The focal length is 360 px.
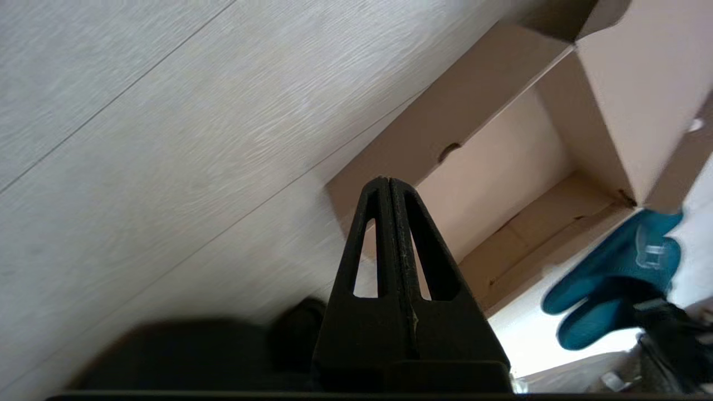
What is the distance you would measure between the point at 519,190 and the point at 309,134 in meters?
0.37

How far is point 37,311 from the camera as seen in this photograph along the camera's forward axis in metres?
0.49

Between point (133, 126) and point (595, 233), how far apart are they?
631 mm

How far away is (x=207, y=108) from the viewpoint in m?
0.40

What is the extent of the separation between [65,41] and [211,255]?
0.968 ft

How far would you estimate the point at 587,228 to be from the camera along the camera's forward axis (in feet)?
1.80

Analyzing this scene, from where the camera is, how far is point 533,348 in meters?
0.99

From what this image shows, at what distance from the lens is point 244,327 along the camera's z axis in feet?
1.95

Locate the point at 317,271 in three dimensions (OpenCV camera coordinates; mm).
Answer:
(-64, 110, 591)

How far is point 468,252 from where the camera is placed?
0.66 m

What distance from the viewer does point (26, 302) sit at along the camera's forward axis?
0.47 metres

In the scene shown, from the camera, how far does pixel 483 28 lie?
43.4 centimetres

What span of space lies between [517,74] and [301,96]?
9.23 inches

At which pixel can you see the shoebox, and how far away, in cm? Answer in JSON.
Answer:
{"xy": [501, 166], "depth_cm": 56.1}

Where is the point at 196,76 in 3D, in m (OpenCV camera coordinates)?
(-0.168, -0.134, 0.380)

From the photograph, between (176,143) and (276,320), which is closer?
(176,143)

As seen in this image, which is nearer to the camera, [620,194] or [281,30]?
[281,30]
